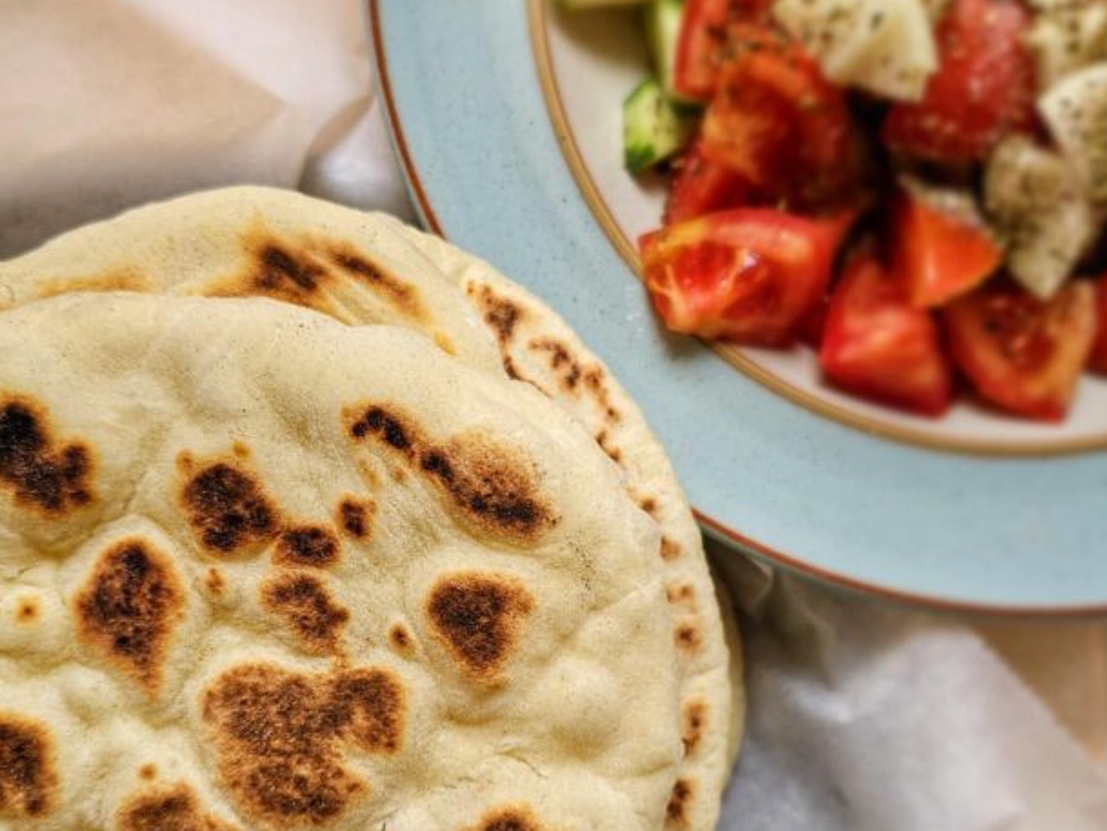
depth of the chopped tomato near (x=740, y=273)
Answer in a sentence. The depth at the chopped tomato near (x=740, y=273) is 452 millimetres.
Jaw opening for the chopped tomato near (x=740, y=273)? Answer in a sentence. A gripper closing on the chopped tomato near (x=740, y=273) needs an opening of about 29 millimetres.
what is distance between the round flatbread near (x=471, y=333) and the chopped tomato near (x=740, y=273)
Answer in a sentence. The direct distance between the round flatbread near (x=471, y=333) and the chopped tomato near (x=740, y=273) works out to 64 millimetres.
